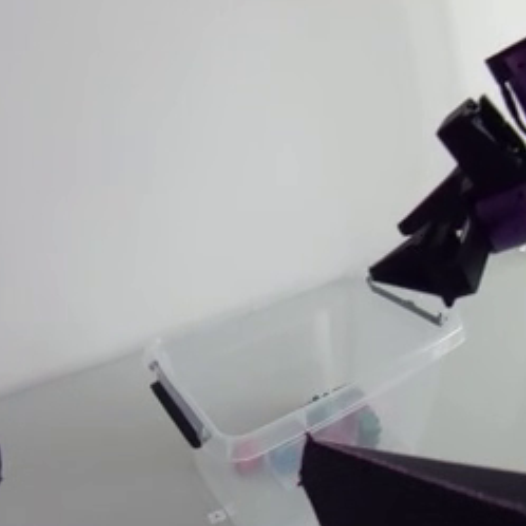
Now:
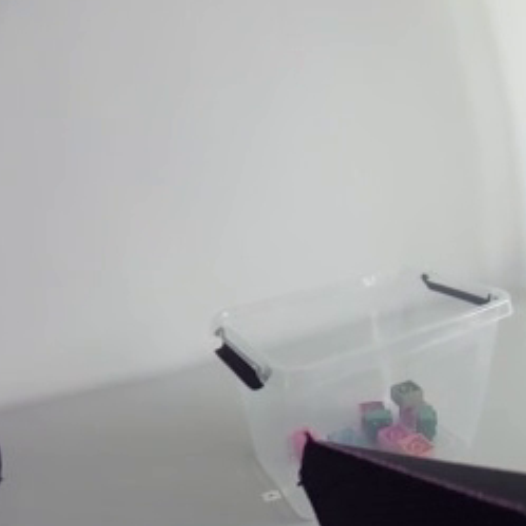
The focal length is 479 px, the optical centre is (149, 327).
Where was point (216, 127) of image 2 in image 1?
[139, 103]
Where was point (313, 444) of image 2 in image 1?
on the gripper
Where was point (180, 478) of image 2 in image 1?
[125, 497]
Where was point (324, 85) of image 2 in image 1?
[258, 49]
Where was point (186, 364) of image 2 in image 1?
[120, 351]
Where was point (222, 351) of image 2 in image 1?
[157, 388]
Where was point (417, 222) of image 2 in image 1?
[355, 189]
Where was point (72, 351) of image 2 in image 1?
[2, 351]
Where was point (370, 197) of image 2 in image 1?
[307, 166]
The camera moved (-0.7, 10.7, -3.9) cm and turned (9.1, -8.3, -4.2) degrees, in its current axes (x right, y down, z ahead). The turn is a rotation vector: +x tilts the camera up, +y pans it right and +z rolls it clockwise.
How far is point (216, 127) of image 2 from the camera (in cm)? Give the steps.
Match in image 1: (139, 103)
Lens distortion: too large to triangulate
Estimated depth ≈ 73.5 cm
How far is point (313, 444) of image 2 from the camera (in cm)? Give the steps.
Match in image 1: it moves with the camera, so can't triangulate
Estimated depth ≈ 10.2 cm
